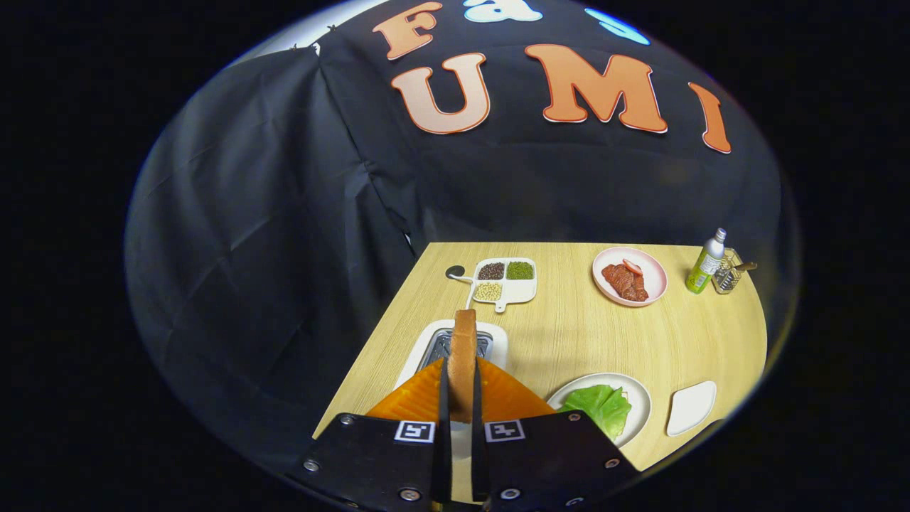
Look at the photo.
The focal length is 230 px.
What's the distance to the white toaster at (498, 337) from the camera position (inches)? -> Looks like 10.3 in.
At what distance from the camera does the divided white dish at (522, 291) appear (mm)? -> 508 mm from the camera.
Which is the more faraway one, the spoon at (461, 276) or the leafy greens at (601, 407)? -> the spoon
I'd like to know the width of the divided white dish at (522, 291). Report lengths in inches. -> I'd put it at 5.8 in.
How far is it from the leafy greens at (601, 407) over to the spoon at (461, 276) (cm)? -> Close to 48.0 cm.
